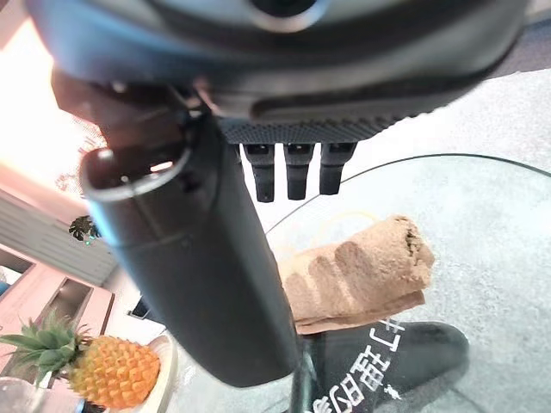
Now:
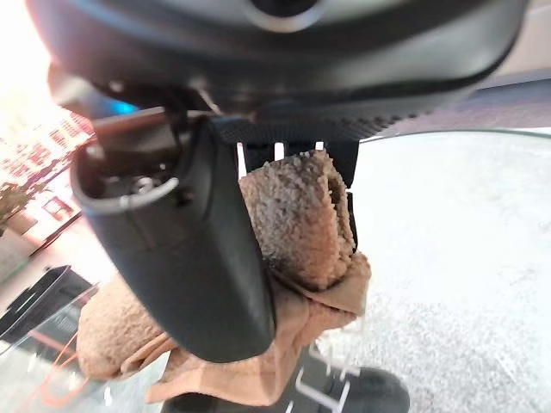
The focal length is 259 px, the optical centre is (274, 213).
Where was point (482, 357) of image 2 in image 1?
[538, 307]
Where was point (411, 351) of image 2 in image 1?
[472, 306]
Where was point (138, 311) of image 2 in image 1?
hidden
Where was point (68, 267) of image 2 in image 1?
hidden
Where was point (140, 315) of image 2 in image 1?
hidden
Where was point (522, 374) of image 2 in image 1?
out of view
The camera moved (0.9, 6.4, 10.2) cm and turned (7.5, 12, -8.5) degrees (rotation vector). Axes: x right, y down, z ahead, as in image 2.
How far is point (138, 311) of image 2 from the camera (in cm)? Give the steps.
Match in image 1: hidden, so can't triangulate
Estimated depth ≈ 12.8 cm
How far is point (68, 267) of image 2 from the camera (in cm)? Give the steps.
Match in image 1: hidden, so can't triangulate
Estimated depth ≈ 81.0 cm
